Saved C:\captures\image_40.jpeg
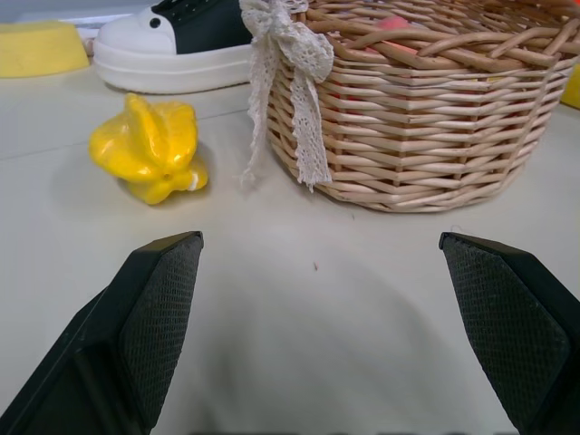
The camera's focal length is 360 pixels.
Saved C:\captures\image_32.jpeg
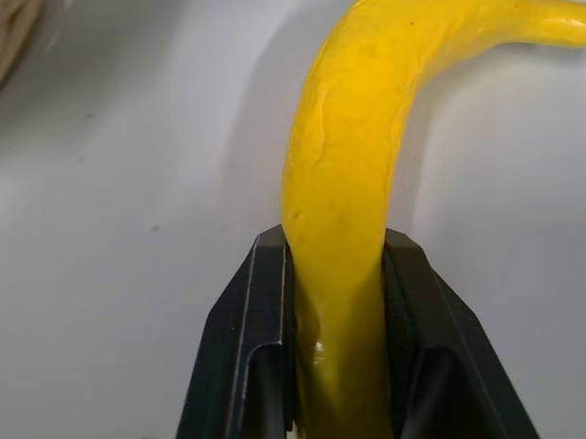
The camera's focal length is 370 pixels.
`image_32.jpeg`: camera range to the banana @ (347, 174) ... 7.2 cm
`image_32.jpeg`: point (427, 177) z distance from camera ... 10.6 cm
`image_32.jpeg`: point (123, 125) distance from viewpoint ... 11.5 cm
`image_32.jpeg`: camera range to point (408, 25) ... 8.5 cm
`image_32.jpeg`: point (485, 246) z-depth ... 9.9 cm
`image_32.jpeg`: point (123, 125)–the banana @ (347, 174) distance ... 7.9 cm
